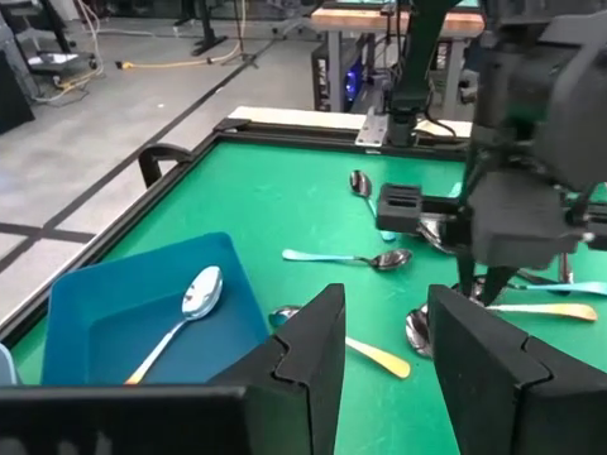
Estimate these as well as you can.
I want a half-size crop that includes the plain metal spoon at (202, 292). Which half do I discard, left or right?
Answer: Right
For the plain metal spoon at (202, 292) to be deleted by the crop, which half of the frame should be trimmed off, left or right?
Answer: Left
